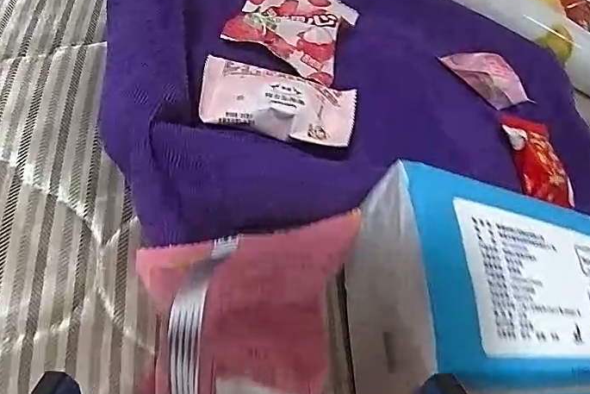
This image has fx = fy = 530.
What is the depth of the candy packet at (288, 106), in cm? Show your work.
True span ≈ 7.6 cm
Edge pixels: (202, 87), (353, 122)
Span in the image = √((353 - 202)² + (122 - 87)²) = 155 px
Depth = focal length · true span / span in the image = 530 · 7.6 / 155 = 26.0 cm
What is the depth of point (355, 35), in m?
0.33
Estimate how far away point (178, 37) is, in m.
0.23
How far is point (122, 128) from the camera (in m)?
0.18
